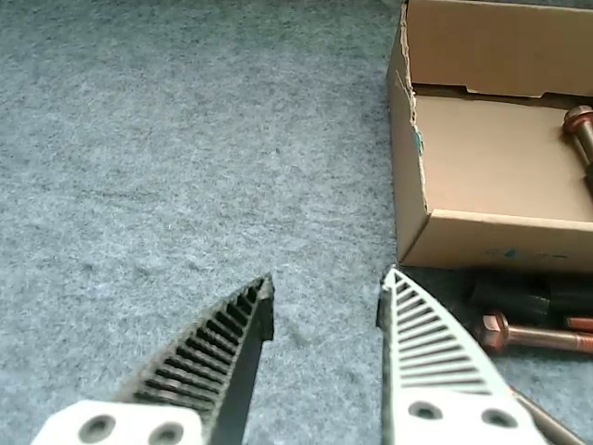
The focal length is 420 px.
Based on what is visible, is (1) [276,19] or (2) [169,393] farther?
(1) [276,19]

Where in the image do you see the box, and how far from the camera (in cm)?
(491, 236), 18.2 cm

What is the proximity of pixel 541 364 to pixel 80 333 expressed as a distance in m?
0.215

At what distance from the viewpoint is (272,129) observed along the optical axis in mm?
263

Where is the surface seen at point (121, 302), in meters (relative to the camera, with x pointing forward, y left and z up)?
(0.205, 0.085, -0.040)

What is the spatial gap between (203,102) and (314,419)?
0.200m

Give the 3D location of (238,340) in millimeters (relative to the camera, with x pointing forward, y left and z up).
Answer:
(105, 14, -30)

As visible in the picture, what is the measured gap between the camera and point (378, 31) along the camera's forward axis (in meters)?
0.314

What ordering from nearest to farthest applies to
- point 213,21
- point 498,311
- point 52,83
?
point 498,311, point 52,83, point 213,21

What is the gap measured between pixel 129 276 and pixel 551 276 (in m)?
0.209

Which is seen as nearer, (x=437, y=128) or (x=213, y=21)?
(x=437, y=128)

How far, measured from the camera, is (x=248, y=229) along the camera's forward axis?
0.227 meters

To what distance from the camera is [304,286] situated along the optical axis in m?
0.211

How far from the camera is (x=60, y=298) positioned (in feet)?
0.673

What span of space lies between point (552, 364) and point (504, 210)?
83mm

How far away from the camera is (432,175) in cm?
24.6

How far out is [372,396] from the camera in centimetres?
18.6

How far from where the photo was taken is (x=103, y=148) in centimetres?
25.3
